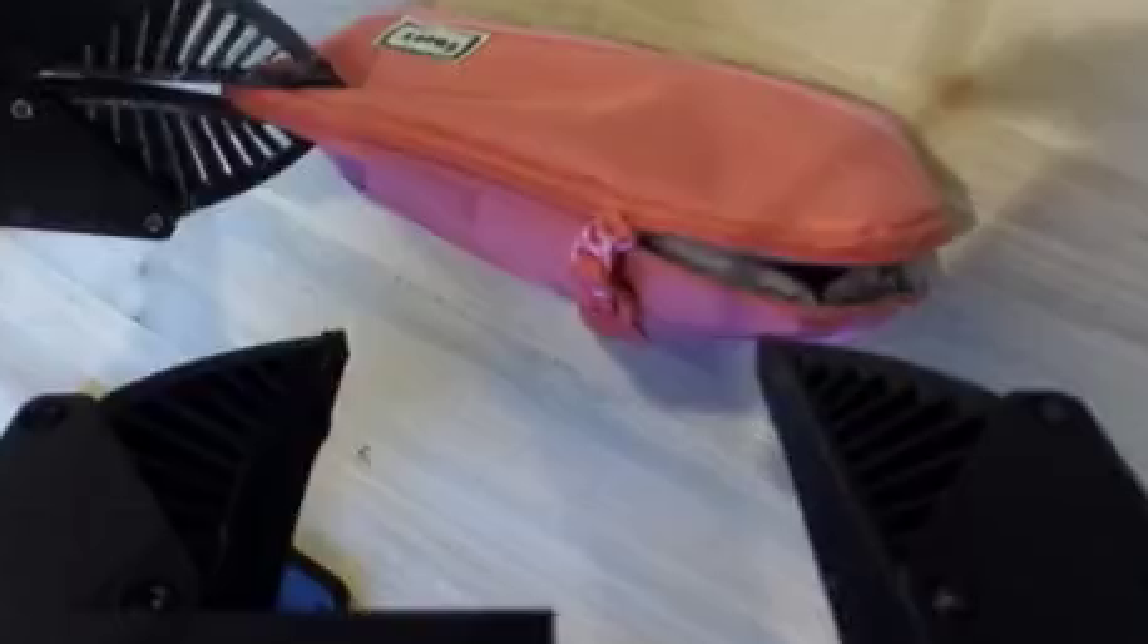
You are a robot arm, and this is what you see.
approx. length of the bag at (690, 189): 201mm
